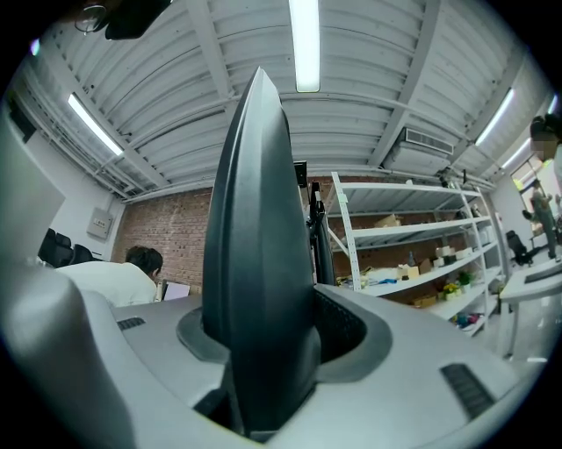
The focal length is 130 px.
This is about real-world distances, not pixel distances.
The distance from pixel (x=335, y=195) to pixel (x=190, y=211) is 2.1 m.
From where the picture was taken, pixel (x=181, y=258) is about 1.6 m away.
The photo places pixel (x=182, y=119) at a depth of 1.2 m.
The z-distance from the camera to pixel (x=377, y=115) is 1.2 m.
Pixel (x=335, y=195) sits 1.2 m from the camera.
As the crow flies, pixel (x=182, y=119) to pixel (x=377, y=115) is 2.5 m.
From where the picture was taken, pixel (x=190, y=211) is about 1.9 m away.
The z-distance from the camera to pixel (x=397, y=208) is 1.4 m.
